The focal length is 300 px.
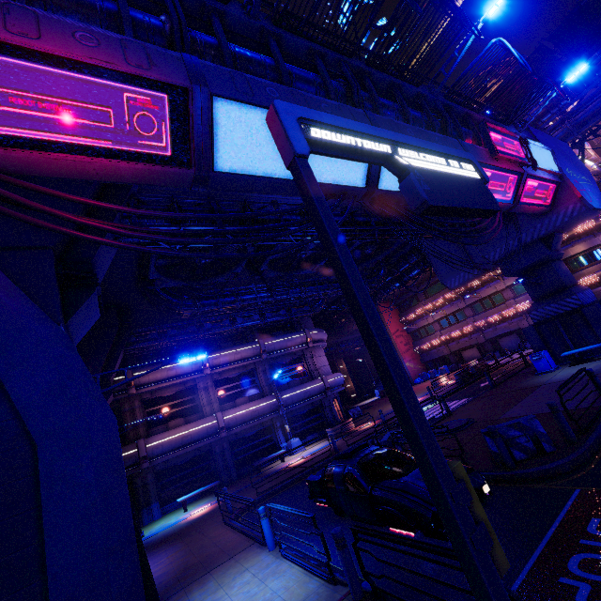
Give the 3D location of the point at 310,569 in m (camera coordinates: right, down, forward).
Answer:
(0.22, 6.01, 6.71)

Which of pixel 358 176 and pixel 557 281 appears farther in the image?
pixel 557 281

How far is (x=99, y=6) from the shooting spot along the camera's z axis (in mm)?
5543

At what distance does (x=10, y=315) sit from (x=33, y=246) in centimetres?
313

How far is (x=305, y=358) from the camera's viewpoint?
28234mm

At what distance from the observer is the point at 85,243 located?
7504 mm

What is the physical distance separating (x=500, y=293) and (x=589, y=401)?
2779 cm

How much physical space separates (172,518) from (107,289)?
43.9 feet

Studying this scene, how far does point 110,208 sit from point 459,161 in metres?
6.97

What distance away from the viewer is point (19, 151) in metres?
4.61

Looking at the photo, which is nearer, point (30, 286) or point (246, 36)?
point (30, 286)

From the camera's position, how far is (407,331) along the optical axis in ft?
149

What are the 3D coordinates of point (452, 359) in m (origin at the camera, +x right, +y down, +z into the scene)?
(20.49, 7.93, 40.59)

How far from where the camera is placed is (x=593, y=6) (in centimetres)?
1855

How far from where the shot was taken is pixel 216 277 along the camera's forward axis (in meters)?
17.6

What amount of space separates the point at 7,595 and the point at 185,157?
6684 millimetres

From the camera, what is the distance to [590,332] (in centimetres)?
1695

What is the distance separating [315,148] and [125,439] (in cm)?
2215

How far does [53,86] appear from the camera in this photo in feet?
15.2

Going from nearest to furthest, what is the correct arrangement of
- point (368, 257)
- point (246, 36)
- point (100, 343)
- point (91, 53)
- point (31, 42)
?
point (31, 42)
point (91, 53)
point (246, 36)
point (100, 343)
point (368, 257)

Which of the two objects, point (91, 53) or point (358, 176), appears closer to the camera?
point (91, 53)

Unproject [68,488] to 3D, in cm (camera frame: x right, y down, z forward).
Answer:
(-280, 227, 362)

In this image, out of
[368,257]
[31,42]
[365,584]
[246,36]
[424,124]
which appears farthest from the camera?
[368,257]
